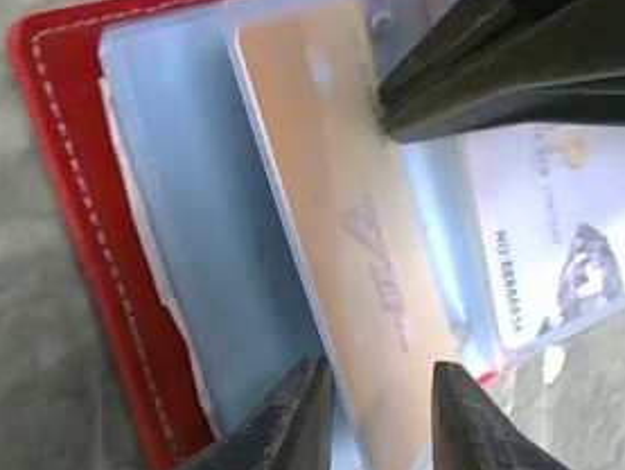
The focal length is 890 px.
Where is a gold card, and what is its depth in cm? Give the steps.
Pixel: (307, 64)
Edge pixels: (294, 14), (417, 463)
Size in the image = sqrt((417 - 294)**2 + (463 - 14)**2) = 466 px
Physical size ~ 9.2 cm
Distance from the camera = focal length * physical size / size in the image = 890 * 9.2 / 466 = 17.6 cm
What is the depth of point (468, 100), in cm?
15.7
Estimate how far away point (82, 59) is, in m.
0.134
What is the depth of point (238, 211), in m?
0.153
